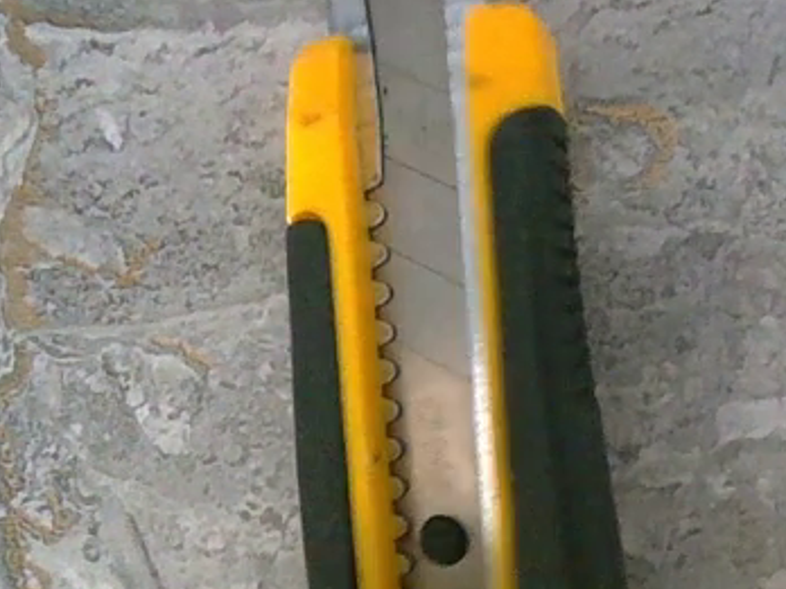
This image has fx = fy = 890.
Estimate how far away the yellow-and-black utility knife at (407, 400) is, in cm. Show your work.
Actual span ≈ 3.1 cm
Edge pixels: (297, 407), (592, 391)
Span in pixels = √((592 - 297)² + (407 - 391)²) = 295 px
Distance = focal length × actual span / span in pixels = 890 × 3.1 / 295 = 9.4 cm
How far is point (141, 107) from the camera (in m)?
0.107
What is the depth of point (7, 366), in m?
0.112
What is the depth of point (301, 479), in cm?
9.4
